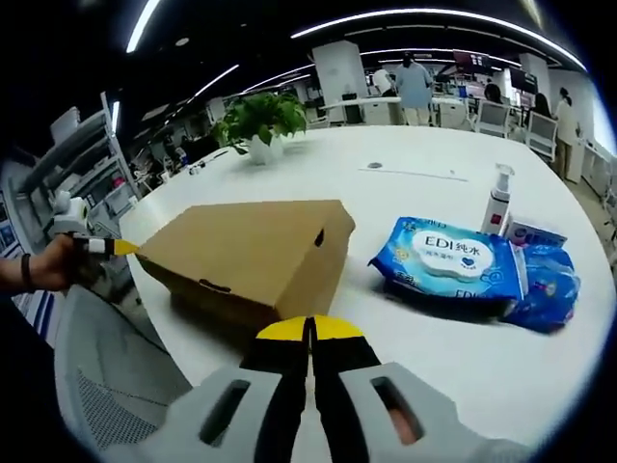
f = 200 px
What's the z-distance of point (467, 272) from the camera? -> 6.5 inches.
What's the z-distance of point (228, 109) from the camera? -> 25.5 inches.
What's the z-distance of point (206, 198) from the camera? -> 25.7 inches.
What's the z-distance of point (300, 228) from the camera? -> 7.9 inches.
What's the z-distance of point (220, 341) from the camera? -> 8.4 inches.
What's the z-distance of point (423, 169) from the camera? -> 17.5 inches.
